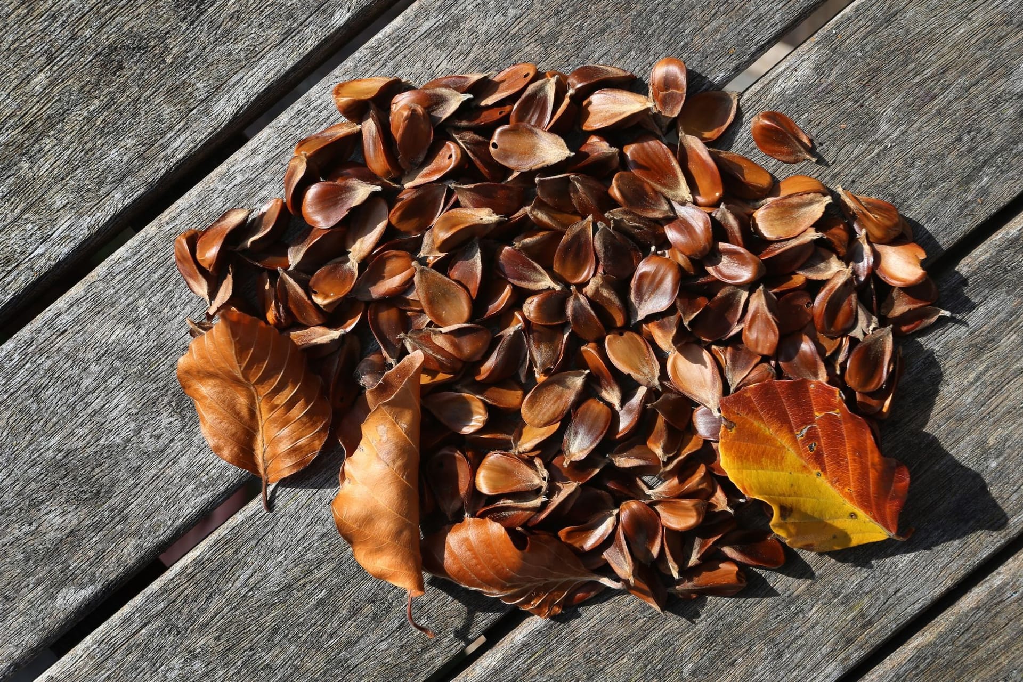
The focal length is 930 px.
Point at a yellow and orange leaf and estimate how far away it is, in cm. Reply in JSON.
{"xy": [810, 465], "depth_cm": 21.3}
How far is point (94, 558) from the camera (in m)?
0.227
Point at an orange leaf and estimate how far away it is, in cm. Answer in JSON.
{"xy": [386, 481], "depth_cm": 21.1}
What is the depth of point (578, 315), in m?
0.214
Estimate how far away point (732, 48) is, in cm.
22.4
